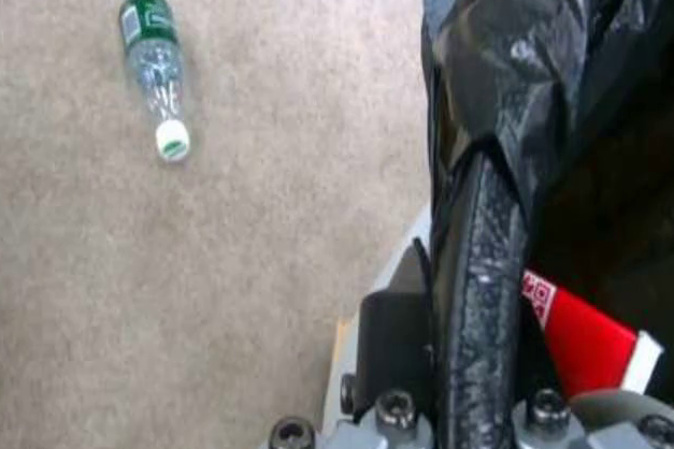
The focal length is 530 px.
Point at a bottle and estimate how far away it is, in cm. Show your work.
Pixel: (152, 51)
Edge pixels: (132, 75), (182, 63)
Apparent size = sqrt((182 - 132)^2 + (75 - 63)^2) = 51 px
True size ≈ 5.4 cm
Depth = focal length * true size / apparent size = 530 * 5.4 / 51 = 56.1 cm
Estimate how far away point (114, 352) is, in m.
0.476
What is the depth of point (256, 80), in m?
0.689
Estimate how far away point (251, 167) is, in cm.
62.4
